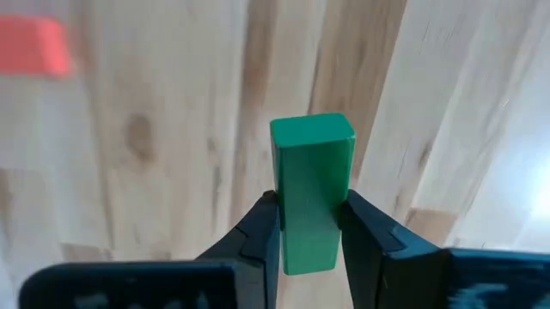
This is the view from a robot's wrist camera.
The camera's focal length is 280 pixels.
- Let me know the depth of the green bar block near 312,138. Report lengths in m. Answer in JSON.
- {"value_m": 0.079}
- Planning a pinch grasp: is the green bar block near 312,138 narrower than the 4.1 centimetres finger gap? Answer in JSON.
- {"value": true}
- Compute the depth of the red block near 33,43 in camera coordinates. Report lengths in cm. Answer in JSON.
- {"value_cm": 15.1}
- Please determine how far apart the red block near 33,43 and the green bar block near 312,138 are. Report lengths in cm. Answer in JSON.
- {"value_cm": 17.1}
